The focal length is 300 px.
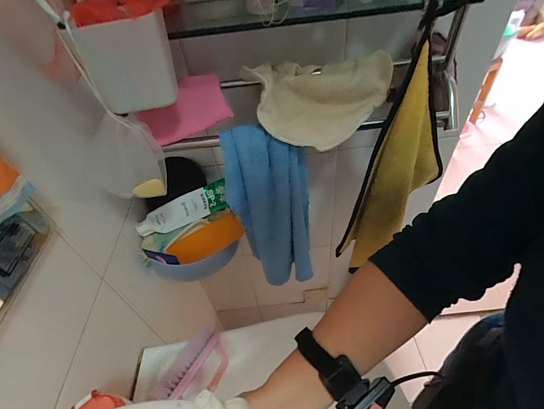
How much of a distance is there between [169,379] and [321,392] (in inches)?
10.63

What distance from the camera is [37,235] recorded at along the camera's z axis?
0.329m

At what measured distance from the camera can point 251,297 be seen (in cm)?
106.0

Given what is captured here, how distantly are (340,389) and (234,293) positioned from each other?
2.535 ft

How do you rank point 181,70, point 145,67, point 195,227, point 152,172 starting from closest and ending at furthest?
point 145,67 → point 152,172 → point 181,70 → point 195,227

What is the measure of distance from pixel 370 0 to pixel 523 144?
0.217m

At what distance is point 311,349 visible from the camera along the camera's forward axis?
321 millimetres

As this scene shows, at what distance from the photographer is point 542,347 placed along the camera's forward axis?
241mm

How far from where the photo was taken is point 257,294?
1043mm

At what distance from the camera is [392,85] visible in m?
0.452

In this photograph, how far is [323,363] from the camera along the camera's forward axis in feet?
1.008

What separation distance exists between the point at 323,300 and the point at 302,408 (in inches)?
31.44

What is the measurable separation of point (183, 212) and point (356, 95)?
36.9 cm

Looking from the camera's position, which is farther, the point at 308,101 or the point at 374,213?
the point at 374,213

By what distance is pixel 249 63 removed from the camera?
0.429 metres

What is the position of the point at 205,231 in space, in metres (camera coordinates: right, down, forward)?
(-0.126, 0.052, 0.571)

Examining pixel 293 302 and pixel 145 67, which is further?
pixel 293 302

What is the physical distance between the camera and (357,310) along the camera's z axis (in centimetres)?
31.7

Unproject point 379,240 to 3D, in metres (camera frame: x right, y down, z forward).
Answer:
(0.195, 0.066, 0.543)

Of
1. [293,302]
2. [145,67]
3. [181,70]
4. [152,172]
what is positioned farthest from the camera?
[293,302]

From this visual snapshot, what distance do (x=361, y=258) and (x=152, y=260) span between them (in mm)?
396

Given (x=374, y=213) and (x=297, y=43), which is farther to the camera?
(x=374, y=213)

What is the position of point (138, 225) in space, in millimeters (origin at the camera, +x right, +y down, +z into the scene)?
(-254, 40, 570)
